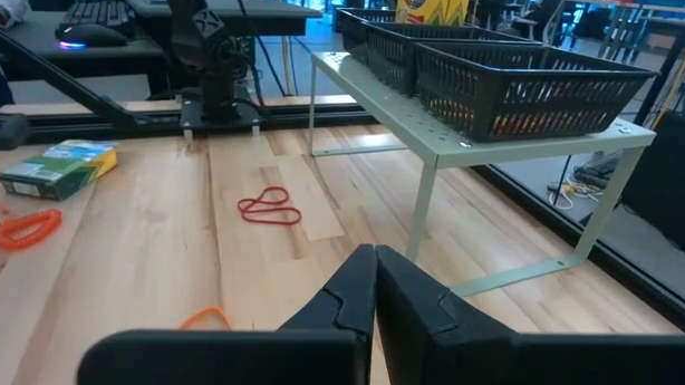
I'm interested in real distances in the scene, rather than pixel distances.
Give me the direct distance from pixel (x=273, y=302) to pixel (x=351, y=48). Roughly is fine. Reply in plain English.
Straight-line distance, pixel (x=273, y=302) to pixel (x=351, y=48): 333 mm.
In this picture, how far from the camera is pixel (x=286, y=177)? Roughly is fine. Reply in plain English.
The camera sees pixel (x=286, y=177) at a depth of 502 mm.
Find which of pixel (x=351, y=48) and pixel (x=594, y=10) lies farther from the camera. Reply in plain English.
Of pixel (x=351, y=48) and pixel (x=594, y=10), the one farther from the camera is pixel (x=594, y=10).
